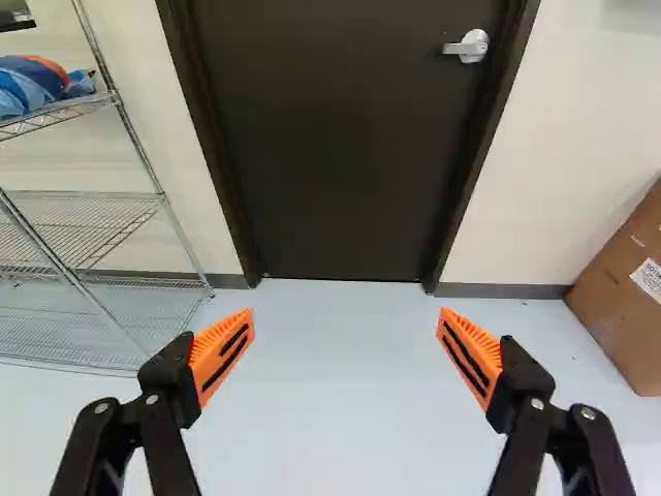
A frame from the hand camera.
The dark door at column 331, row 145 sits 94 cm from the camera.
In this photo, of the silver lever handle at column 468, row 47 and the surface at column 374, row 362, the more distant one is the surface at column 374, row 362.
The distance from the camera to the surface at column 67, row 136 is 90 cm.
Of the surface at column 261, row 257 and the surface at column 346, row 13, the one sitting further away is the surface at column 261, row 257.
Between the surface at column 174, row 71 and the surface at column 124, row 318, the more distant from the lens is the surface at column 124, row 318.
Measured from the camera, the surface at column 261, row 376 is 99 cm away.
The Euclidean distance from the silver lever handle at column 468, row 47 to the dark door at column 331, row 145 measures 50 cm.
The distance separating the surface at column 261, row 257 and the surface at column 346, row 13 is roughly 104 cm.
